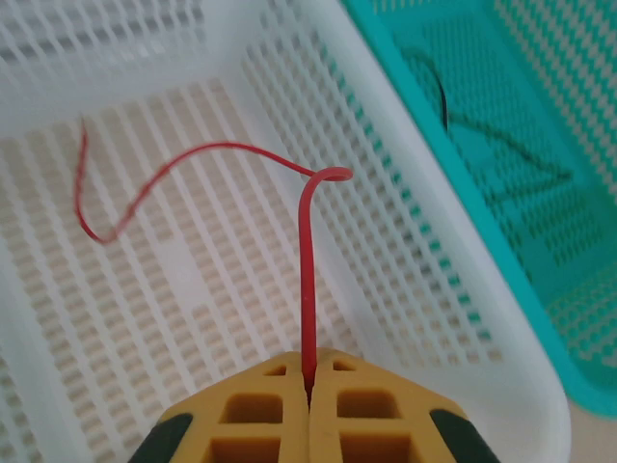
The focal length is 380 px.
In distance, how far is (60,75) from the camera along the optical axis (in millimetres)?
238

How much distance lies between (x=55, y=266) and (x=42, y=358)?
0.05 metres

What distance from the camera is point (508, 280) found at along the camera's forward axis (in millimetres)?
186

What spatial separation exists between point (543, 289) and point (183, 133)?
31.2 cm

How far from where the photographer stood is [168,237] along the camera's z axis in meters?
0.25

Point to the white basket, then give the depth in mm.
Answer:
(415, 260), 212 mm

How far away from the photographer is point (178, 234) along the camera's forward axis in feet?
0.82

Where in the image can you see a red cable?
(307, 270)

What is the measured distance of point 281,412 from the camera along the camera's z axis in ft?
0.22

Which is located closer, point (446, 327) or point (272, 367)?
point (272, 367)

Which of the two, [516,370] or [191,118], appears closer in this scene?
[516,370]

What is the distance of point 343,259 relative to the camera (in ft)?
0.85

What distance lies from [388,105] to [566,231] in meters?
0.25

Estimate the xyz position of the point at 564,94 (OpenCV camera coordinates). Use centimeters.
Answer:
(24.6, -12.8, 35.2)

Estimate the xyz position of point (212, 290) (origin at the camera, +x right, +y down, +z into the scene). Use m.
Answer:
(-0.060, 0.040, 0.245)

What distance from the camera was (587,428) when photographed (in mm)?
289

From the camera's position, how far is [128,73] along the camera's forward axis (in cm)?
26.0

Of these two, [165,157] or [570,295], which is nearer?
[165,157]

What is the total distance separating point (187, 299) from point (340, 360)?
6.99 inches
